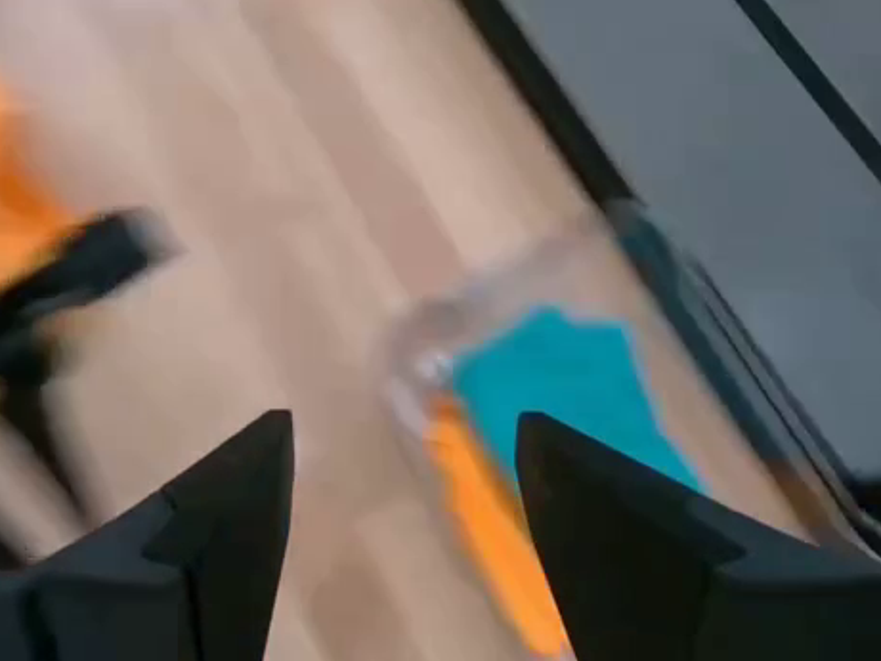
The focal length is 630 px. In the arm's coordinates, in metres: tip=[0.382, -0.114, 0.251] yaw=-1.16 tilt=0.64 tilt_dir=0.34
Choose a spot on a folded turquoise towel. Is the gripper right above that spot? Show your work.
Folded turquoise towel: pixel (572, 383)
Going straight down, the gripper lands at: (363, 492)
Gap right in the image ≈ 0.105 m
Gap up in the image ≈ 0.053 m
Image right, in the arm's axes = (cos(yaw), sin(yaw)) = (cos(-1.16), sin(-1.16)) = (0.399, -0.917)
Image up, in the arm's axes = (-sin(yaw), cos(yaw)) = (0.917, 0.399)
Move = gap right × image right + gap up × image up = 0.105 × (0.399, -0.917) + 0.053 × (0.917, 0.399) = (0.090, -0.075) m
Target = tip + move = (0.382, -0.114) + (0.090, -0.075) = (0.472, -0.189) m
Distance to move = √(0.090² + (-0.075)²) = 0.117 m
Lined up (within 0.02 m)? 0.117 ≥ 0.02, so no
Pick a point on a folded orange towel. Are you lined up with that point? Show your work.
Folded orange towel: pixel (486, 518)
Going straight down, the gripper lands at: (363, 492)
Gap right in the image ≈ 0.064 m
Gap up in the image ≈ -0.015 m
Image right, in the arm's axes = (cos(yaw), sin(yaw)) = (cos(-1.16), sin(-1.16)) = (0.399, -0.917)
Image up, in the arm's axes = (-sin(yaw), cos(yaw)) = (0.917, 0.399)
Move = gap right × image right + gap up × image up = 0.064 × (0.399, -0.917) + (-0.015) × (0.917, 0.399) = (0.012, -0.065) m
Target = tip + move = (0.382, -0.114) + (0.012, -0.065) = (0.394, -0.179) m
Distance to move = √(0.012² + (-0.065)²) = 0.066 m
Lined up (within 0.02 m)? 0.066 ≥ 0.02, so no
